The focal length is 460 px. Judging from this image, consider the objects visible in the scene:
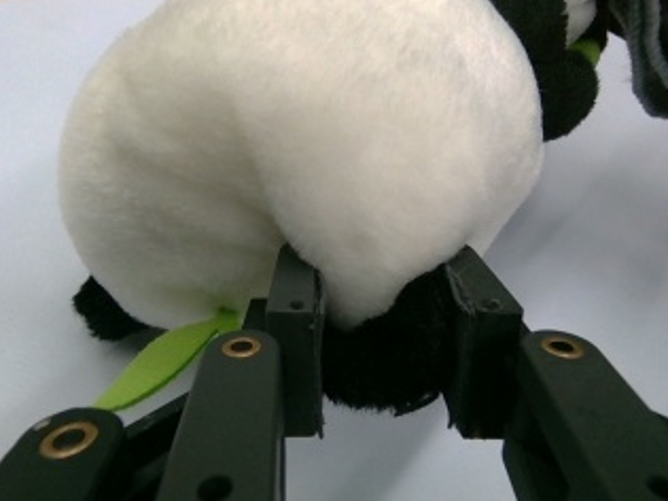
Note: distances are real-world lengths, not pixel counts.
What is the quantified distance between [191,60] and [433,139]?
0.146ft

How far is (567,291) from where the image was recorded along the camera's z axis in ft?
0.712

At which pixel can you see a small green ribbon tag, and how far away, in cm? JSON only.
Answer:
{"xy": [162, 361], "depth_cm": 11.9}

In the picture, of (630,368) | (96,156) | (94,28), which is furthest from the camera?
(94,28)

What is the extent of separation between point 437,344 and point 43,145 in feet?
0.662

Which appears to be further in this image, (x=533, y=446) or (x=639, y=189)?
(x=639, y=189)

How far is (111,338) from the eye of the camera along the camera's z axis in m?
0.152

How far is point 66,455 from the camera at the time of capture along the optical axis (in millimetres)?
55

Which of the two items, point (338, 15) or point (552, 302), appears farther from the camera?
point (552, 302)

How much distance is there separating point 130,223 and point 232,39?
0.045 meters

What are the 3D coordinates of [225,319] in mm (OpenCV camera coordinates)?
(-29, 18, 122)

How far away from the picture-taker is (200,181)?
3.54 inches

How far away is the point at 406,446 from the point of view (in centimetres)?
15.6

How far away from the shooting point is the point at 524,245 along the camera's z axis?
231 millimetres

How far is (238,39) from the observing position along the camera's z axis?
7.7 cm

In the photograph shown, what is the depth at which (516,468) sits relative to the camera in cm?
7.3

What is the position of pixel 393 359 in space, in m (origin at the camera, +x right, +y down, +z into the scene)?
(0.011, 0.021, 0.087)
